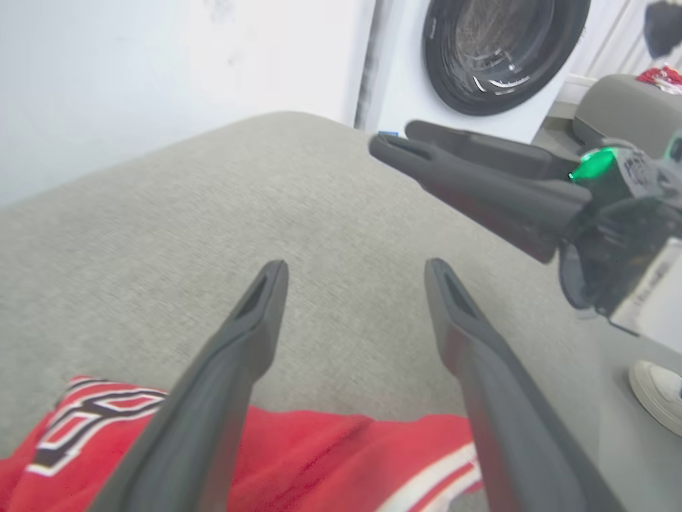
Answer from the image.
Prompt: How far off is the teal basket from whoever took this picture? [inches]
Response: I can't spot any teal basket.

Prompt: Please tell me the depth of the washing machine as seen from the camera. [inches]
Response: The depth is 36.3 in.

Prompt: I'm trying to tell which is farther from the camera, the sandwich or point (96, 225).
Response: I don't see a sandwich.

Prompt: Which is closest to the camera between point (351, 119) and point (20, 414)?
Response: It's point (20, 414).

